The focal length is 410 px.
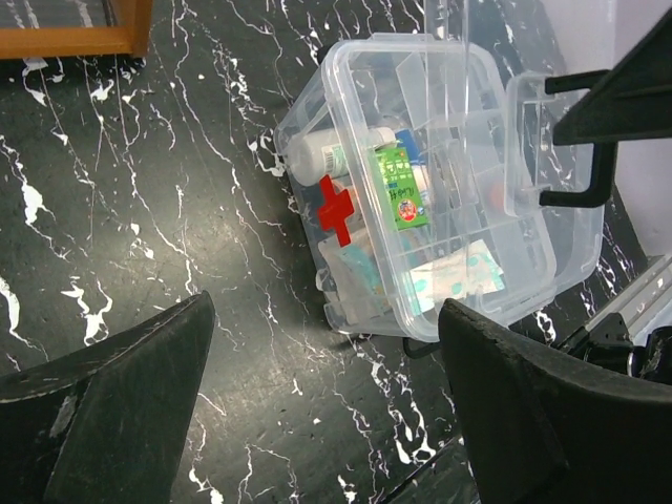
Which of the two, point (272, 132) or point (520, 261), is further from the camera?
point (272, 132)

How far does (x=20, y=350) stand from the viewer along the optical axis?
0.269 meters

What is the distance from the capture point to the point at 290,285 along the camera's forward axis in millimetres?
364

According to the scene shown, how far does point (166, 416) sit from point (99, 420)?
3.3 centimetres

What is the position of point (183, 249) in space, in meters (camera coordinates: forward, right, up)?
(0.327, -0.116, 0.004)

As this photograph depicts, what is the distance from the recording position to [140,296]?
1.009 feet

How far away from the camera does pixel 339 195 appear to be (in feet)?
1.018

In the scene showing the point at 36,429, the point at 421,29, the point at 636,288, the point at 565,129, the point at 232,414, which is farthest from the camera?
the point at 636,288

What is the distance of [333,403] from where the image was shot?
0.365 m

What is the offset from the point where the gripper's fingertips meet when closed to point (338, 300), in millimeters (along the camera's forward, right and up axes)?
(203, 11, -20)

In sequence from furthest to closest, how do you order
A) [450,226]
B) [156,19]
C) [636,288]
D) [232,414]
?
[636,288]
[156,19]
[232,414]
[450,226]

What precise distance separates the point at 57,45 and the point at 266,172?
175 millimetres

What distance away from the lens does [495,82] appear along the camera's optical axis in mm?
340

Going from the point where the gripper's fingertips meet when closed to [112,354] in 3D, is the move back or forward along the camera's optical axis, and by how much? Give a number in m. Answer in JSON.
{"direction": "back", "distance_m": 0.059}

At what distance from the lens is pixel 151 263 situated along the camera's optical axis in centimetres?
31.5

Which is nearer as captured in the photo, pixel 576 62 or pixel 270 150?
pixel 270 150

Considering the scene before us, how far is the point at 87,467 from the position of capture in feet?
0.242

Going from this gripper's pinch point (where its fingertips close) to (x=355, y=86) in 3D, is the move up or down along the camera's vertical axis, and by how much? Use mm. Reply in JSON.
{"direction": "up", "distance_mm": 131}

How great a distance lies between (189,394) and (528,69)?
63.4 cm

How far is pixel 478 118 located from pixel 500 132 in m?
0.024

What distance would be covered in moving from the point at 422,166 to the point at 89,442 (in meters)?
0.264

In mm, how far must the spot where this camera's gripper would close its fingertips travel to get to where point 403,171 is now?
161

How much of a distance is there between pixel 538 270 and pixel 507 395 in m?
0.271

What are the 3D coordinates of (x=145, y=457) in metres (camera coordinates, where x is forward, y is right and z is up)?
(0.097, -0.044, -0.048)

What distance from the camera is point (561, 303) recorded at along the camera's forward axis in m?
0.528

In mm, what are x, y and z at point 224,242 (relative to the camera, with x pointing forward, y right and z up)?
(343, -87, 11)

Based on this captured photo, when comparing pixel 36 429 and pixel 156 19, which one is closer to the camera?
pixel 36 429
